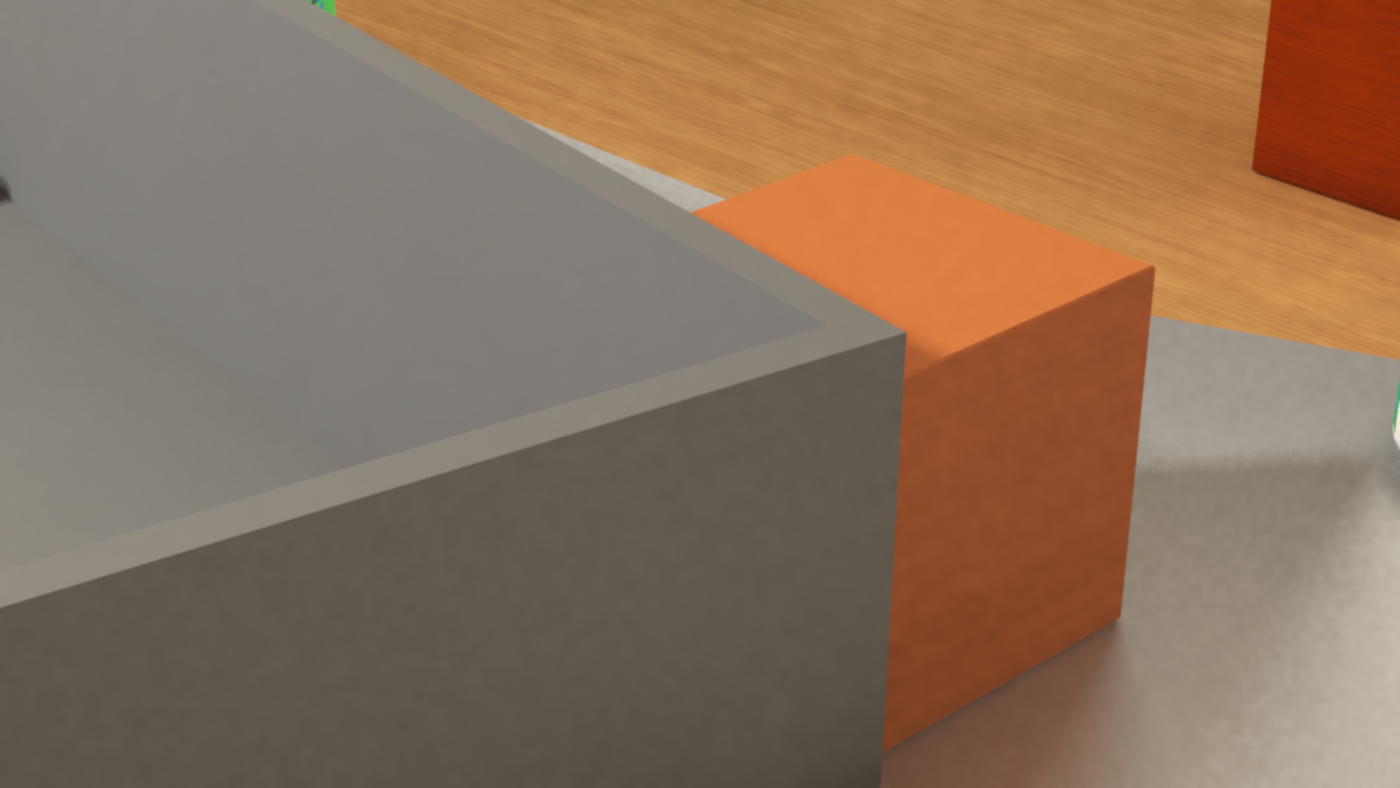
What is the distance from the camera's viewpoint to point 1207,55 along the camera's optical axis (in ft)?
8.234

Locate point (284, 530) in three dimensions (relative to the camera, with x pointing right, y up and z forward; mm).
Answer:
(-43, -14, 288)

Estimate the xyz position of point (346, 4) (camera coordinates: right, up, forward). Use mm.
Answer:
(-329, 362, 2592)

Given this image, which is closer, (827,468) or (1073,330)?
(827,468)

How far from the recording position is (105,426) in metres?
0.464

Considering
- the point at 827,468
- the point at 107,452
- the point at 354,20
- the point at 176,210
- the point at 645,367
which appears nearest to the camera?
the point at 827,468

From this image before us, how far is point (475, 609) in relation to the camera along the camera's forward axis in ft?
1.011

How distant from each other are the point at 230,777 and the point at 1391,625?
19.7cm

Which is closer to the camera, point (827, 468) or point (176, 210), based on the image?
point (827, 468)

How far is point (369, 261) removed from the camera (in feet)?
1.406

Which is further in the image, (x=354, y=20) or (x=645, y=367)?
(x=354, y=20)

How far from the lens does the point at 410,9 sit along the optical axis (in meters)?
2.582

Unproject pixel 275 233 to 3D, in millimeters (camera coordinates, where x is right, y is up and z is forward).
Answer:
(-69, 26, 454)

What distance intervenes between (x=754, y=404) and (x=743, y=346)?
29mm

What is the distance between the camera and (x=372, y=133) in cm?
41.7

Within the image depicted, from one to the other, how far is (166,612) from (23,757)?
2.0cm

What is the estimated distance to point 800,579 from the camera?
0.338 m

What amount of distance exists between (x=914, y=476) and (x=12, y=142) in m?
0.244

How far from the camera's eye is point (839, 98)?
2392 mm

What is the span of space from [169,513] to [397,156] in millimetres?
71

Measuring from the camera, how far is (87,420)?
0.465 metres

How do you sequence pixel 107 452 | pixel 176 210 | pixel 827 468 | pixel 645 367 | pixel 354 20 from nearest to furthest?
1. pixel 827 468
2. pixel 645 367
3. pixel 107 452
4. pixel 176 210
5. pixel 354 20

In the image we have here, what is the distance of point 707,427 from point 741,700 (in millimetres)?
39
